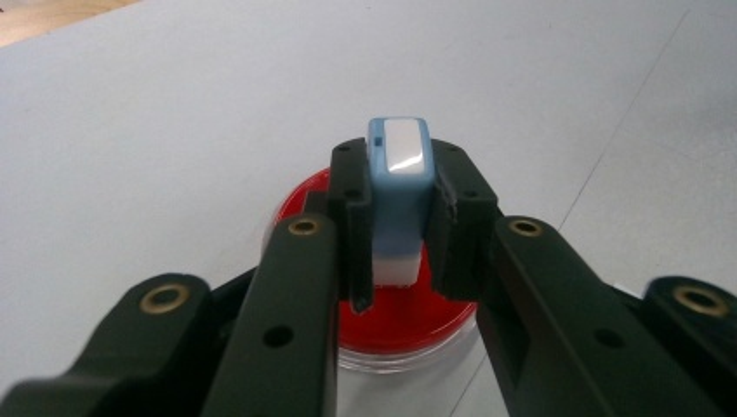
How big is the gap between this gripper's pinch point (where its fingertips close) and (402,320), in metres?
0.039

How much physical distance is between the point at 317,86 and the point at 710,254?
0.194 meters

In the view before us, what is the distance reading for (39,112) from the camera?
0.180 metres

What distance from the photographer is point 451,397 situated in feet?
0.368

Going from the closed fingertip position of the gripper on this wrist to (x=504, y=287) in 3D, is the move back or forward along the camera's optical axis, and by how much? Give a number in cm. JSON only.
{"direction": "back", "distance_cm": 3.7}

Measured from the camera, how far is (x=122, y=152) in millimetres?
167

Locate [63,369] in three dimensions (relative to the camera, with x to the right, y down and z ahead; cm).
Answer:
(-9.1, 4.8, 11.1)

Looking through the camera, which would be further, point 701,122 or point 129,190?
point 701,122

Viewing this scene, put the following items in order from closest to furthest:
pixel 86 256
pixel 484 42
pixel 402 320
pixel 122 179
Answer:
pixel 402 320
pixel 86 256
pixel 122 179
pixel 484 42

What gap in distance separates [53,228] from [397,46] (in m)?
0.199

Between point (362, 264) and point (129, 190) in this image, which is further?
point (129, 190)

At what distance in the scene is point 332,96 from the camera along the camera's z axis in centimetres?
20.1

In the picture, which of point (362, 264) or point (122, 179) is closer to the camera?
point (362, 264)

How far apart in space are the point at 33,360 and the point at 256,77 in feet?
0.512

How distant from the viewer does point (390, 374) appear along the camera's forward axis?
0.115 m

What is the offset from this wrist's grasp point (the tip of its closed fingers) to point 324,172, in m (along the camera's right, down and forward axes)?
(-0.021, -0.009, 0.033)

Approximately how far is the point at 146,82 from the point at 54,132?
50 mm

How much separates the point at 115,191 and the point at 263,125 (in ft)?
0.226

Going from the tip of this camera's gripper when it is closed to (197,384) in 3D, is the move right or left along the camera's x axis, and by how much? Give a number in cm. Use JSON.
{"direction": "left", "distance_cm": 3.0}

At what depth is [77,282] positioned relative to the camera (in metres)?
0.128

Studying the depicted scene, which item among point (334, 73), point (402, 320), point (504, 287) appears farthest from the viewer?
point (334, 73)

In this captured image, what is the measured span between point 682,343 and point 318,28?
24.6 cm

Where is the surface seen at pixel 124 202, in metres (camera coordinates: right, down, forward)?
(-0.098, -0.003, 0.150)

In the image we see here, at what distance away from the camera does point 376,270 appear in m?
0.108

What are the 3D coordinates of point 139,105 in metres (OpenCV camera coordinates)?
(-0.115, -0.052, 0.188)

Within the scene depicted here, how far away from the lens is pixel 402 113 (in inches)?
7.65

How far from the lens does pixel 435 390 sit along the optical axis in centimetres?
11.3
